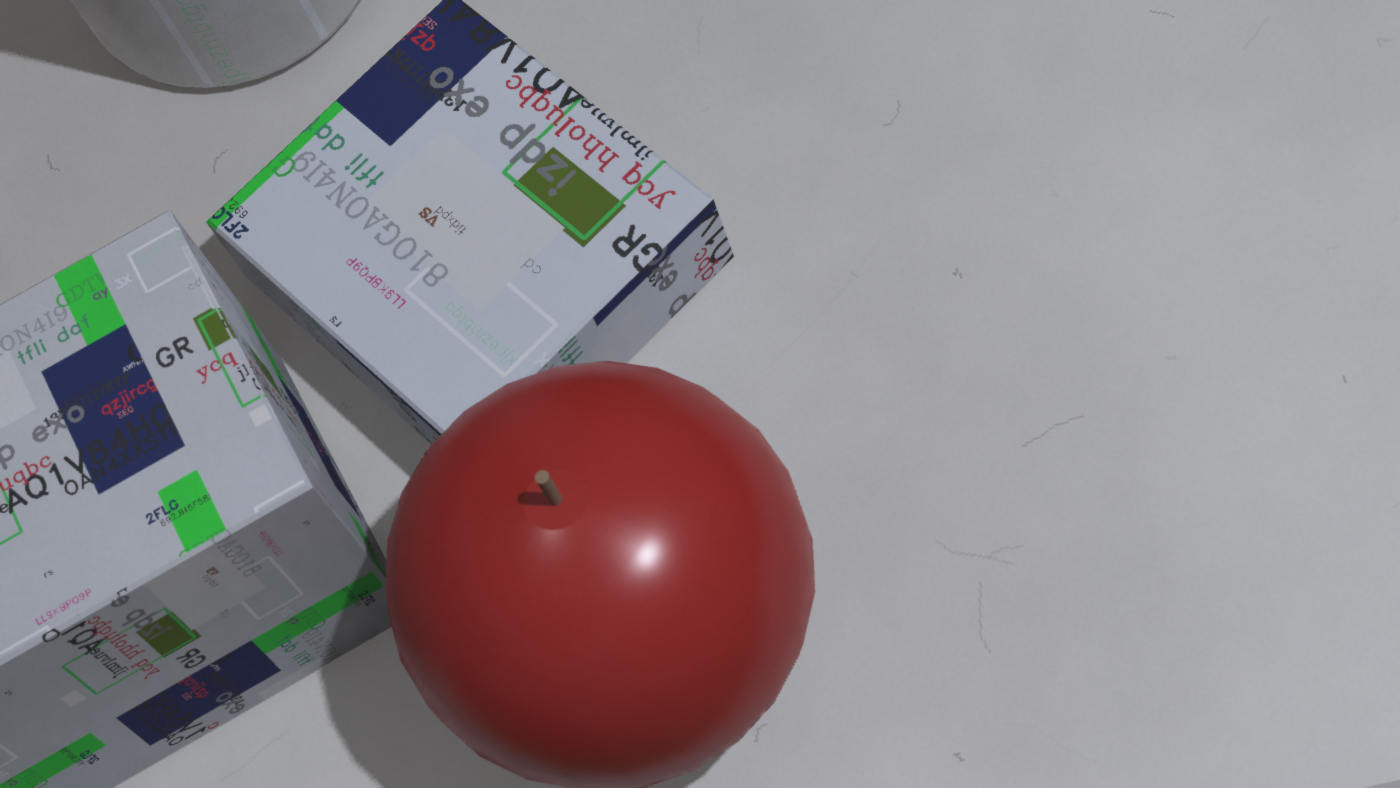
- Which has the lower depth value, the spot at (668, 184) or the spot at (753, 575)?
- The spot at (753, 575)
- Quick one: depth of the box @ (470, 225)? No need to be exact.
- 0.54 meters
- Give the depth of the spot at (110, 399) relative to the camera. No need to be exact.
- 0.49 meters
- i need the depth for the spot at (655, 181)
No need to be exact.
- 0.53 meters
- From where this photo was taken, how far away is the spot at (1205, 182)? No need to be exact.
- 0.54 meters
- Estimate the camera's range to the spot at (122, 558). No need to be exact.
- 0.47 meters
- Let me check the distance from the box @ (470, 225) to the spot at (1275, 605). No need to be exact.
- 0.18 meters
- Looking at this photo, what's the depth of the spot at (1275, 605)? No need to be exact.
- 0.50 meters
